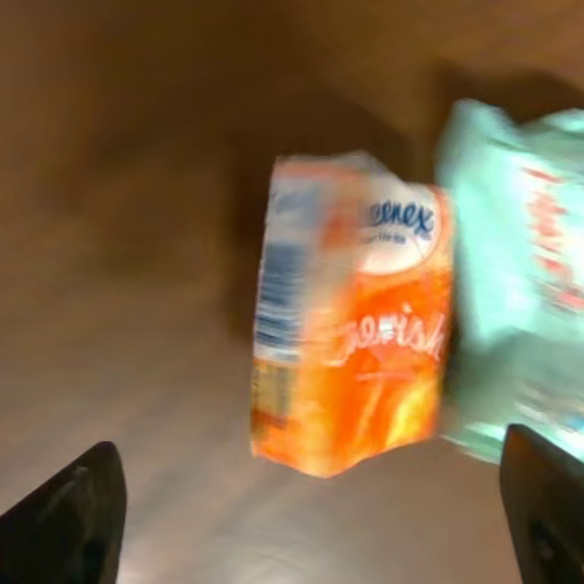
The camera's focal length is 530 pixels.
Which way is the teal tissue pack from the gripper, left or right?
=> I'd say right.
vertical distance from gripper axis to the teal tissue pack (end-effector frame), in cm?
=> Jog 3.7 centimetres up.
How far forward is the teal tissue pack, measured from the fingertips along where the gripper points, in cm?
=> Approximately 8.0 centimetres.
